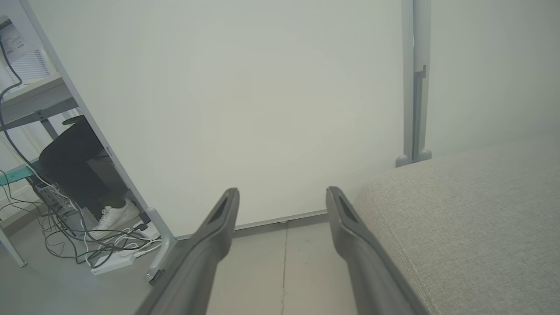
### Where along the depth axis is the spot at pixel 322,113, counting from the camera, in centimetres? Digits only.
66.9

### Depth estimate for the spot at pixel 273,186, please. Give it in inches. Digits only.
31.3

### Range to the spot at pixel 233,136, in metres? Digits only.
0.708

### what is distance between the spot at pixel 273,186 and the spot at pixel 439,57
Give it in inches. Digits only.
25.1

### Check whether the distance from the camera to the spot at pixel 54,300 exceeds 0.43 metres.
Yes

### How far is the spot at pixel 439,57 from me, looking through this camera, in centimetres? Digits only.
58.9

